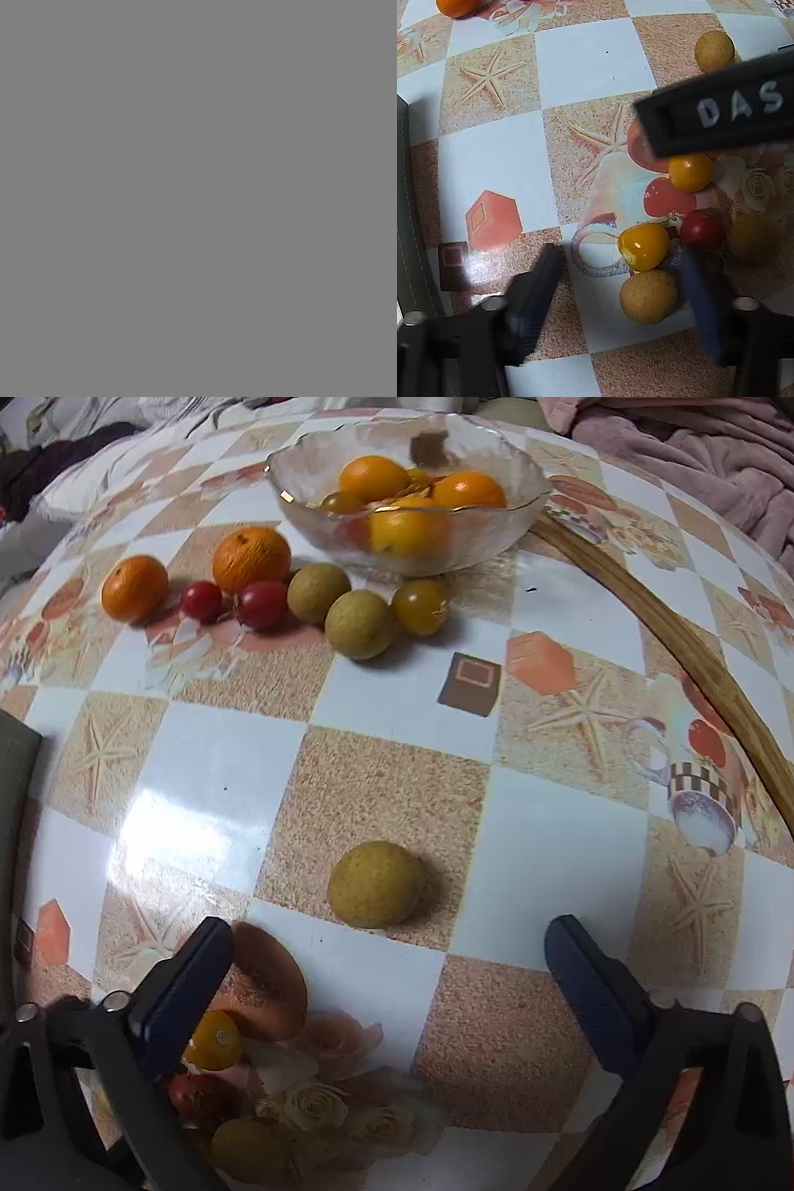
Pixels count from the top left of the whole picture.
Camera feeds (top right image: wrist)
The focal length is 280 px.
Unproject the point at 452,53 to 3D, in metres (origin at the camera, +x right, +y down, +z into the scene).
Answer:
(-0.105, -0.099, 0.162)

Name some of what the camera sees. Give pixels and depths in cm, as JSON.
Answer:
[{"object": "glossy yellow tomato", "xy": [644, 246], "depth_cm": 11.4}]

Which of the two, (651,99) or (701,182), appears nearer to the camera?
(651,99)

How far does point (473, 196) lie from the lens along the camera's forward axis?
0.139 metres

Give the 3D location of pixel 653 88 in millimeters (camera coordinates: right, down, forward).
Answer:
(33, -62, 149)

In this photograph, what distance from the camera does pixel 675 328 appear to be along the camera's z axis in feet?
0.400

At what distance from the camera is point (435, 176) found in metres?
0.142

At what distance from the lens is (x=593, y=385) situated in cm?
11.7

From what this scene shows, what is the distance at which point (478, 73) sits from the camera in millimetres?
156

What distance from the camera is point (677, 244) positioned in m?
0.130

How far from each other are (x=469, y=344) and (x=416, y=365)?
17 millimetres

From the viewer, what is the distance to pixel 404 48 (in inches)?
6.60

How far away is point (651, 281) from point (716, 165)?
0.234ft

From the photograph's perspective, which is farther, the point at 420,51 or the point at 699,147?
the point at 420,51

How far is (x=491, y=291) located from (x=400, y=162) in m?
0.088

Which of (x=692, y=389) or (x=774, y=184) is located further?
(x=774, y=184)

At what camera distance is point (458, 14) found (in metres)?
0.161

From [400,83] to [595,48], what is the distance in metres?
0.148
